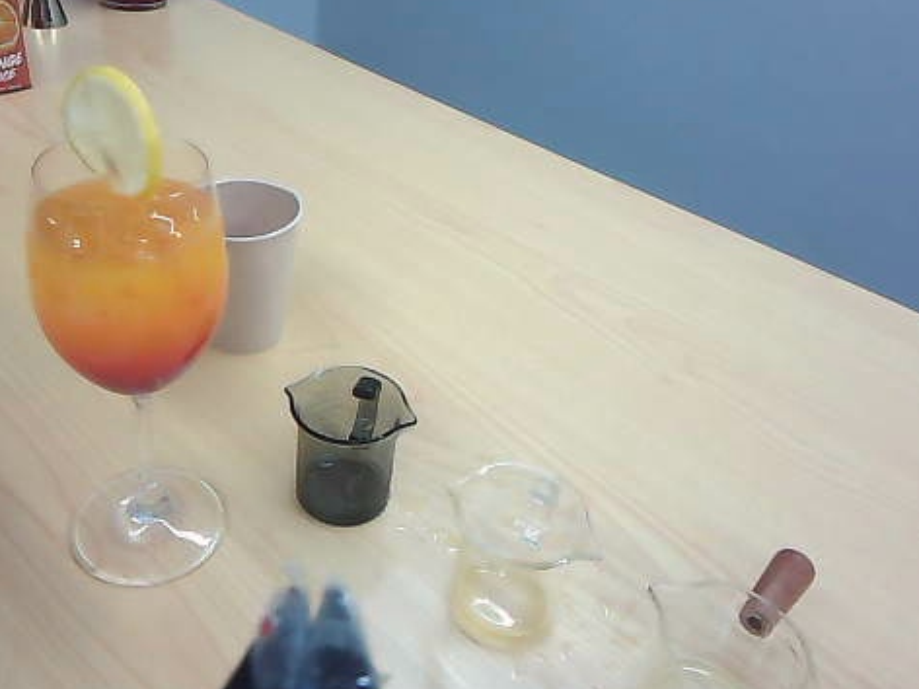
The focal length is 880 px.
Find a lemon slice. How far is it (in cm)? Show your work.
Location: (108, 115)
Opposite edges: (81, 156), (148, 103)
Size in the image = sqrt((148 - 81)^2 + (156 - 103)^2) = 85 px
Real size: about 3.6 cm
Depth = focal length * real size / size in the image = 880 * 3.6 / 85 = 37.3 cm
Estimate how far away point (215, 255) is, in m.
0.355
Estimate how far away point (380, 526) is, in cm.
45.7
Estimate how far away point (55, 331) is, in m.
0.346
